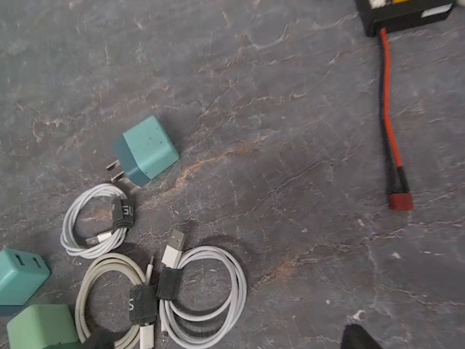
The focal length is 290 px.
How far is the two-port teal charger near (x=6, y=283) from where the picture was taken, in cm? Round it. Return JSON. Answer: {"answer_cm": 23}
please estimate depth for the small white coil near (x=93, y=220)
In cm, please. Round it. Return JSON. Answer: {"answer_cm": 27}
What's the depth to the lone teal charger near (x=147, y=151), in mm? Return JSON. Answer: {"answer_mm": 250}
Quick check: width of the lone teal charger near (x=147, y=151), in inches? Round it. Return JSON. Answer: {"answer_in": 2}
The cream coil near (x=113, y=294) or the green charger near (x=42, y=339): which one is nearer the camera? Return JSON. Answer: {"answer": "green charger"}
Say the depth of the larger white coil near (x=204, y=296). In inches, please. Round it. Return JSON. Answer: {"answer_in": 9}
